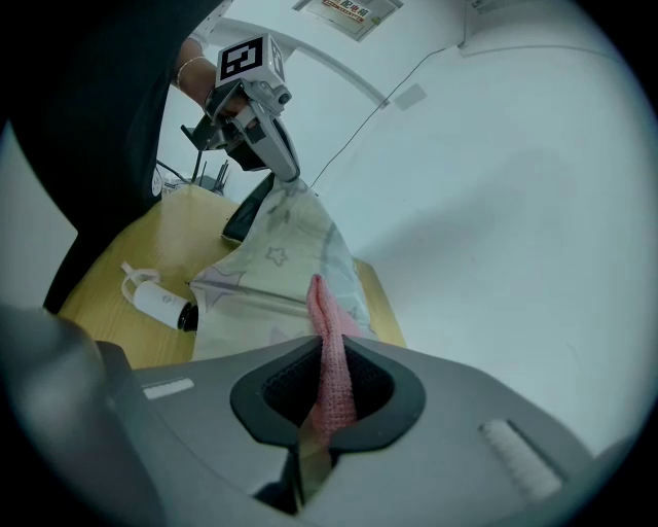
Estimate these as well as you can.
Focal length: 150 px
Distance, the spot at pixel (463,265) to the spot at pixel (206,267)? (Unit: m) roughly 0.503 m
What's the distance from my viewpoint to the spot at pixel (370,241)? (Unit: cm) roughly 61.5 cm
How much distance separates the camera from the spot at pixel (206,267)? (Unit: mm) roughly 193 mm
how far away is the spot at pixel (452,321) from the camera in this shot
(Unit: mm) roughly 275 mm
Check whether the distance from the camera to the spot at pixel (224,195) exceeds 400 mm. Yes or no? yes
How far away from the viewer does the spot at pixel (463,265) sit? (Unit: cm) roughly 29.7 cm
